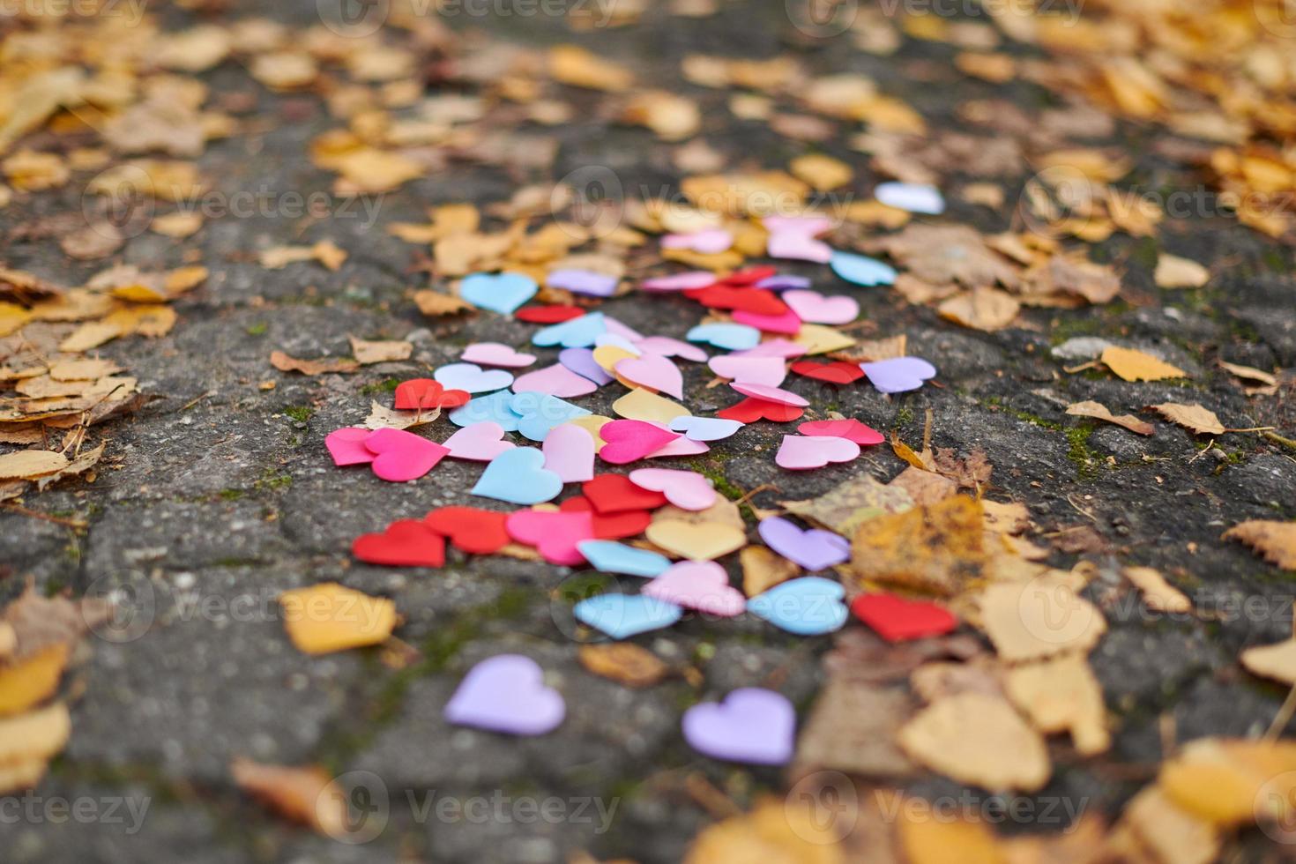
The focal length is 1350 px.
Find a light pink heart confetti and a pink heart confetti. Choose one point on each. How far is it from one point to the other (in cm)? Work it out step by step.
Light pink heart confetti: at (677, 486), depth ≈ 44.1 cm
Pink heart confetti: at (697, 588), depth ≈ 40.2 cm
Offset across the image ≈ 2.9 cm
Depth offset = 44.1 - 40.2 = 3.9 cm
Distance = sqrt(offset across the image^2 + depth offset^2) = sqrt(2.9^2 + 3.9^2) = 4.9 cm
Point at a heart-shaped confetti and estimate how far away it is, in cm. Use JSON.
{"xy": [507, 698], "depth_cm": 36.6}
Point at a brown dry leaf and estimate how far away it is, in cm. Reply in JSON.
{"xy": [978, 742], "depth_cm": 35.8}
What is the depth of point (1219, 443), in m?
0.490
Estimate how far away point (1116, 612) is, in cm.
40.0
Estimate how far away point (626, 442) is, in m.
0.463
